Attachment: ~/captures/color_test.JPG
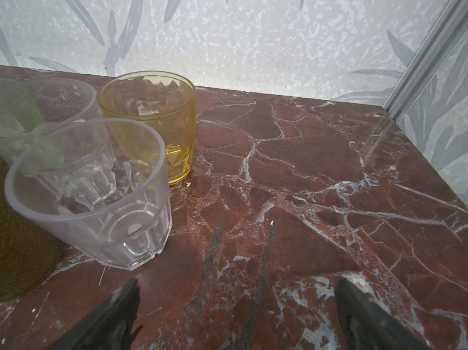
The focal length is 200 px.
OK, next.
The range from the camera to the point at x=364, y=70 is 39 centimetres.
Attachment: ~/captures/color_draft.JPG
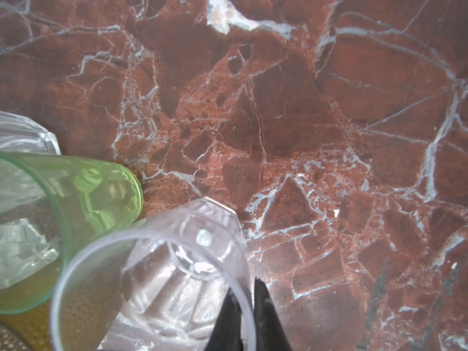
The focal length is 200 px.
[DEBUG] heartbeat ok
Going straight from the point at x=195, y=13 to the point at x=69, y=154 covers 15 centimetres.
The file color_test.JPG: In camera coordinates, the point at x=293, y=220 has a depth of 21 centimetres.
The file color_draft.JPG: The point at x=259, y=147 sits 16 centimetres from the camera.
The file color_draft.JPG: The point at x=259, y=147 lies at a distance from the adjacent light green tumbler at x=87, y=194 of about 11 centimetres.
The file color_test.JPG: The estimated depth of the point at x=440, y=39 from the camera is 33 centimetres.
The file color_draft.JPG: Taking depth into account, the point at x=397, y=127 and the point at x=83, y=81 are 25 centimetres apart.
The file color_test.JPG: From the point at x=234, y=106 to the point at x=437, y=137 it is 35 centimetres.
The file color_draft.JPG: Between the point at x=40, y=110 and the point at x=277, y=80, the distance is 19 centimetres.
